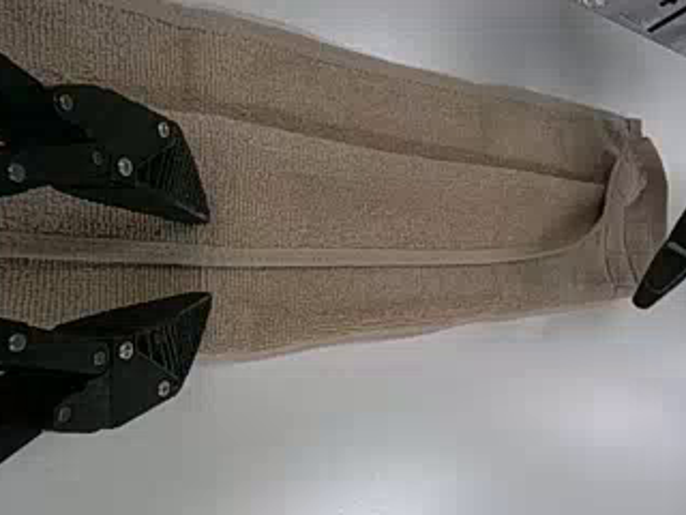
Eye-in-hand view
> Which is nearer to the camera, would you say: the spot at pixel (247, 260) or the brown towel at (391, 211)?
the spot at pixel (247, 260)
> Which is nearer to the camera, would you say: the spot at pixel (168, 207) or the spot at pixel (251, 475)?
the spot at pixel (168, 207)
> Which is nearer to the camera, would you say: the spot at pixel (281, 76) or the spot at pixel (369, 400)?
the spot at pixel (281, 76)
